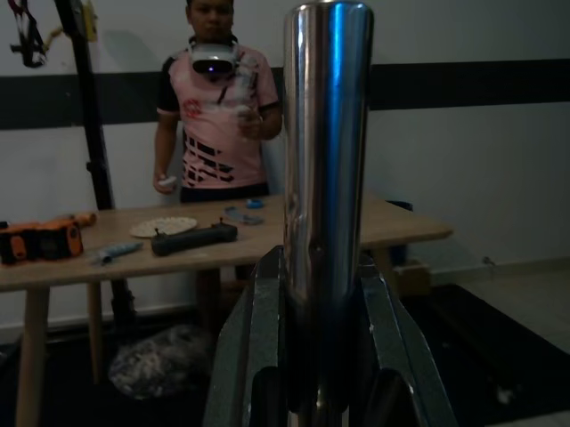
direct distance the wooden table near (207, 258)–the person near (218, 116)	62 centimetres.
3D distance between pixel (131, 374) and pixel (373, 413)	138 centimetres.
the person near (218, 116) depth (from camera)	119 centimetres.
